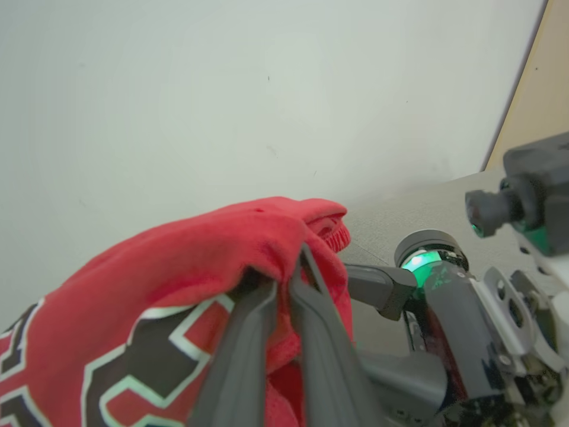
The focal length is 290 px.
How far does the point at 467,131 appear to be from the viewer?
132.9 cm

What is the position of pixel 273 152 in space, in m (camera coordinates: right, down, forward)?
(-0.027, -0.158, 0.759)

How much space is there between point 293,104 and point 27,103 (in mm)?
533

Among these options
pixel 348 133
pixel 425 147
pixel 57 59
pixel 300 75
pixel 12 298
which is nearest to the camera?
pixel 57 59

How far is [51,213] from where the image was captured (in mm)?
508

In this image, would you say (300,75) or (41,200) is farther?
(300,75)

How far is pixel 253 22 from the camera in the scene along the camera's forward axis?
0.605 metres

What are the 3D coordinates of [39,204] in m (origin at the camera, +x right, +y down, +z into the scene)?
(-0.435, -0.016, 0.490)

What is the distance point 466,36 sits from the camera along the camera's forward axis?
3.449 ft

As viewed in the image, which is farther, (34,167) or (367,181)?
(367,181)

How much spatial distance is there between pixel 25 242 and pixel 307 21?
0.742 m

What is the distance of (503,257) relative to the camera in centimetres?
51.7

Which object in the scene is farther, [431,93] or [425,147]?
[425,147]

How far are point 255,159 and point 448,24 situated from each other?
819 millimetres

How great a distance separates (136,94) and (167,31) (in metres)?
0.125

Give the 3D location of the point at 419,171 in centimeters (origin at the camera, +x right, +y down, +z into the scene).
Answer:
(57.9, -17.8, 125.3)

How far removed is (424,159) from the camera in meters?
1.230

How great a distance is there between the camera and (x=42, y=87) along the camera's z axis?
1.443ft

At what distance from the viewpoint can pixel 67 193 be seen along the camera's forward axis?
513mm

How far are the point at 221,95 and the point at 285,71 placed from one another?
174mm

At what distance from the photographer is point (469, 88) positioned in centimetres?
121.3

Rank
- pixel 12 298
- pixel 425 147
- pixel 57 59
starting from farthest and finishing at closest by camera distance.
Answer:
pixel 425 147
pixel 12 298
pixel 57 59

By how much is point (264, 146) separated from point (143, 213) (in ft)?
1.079
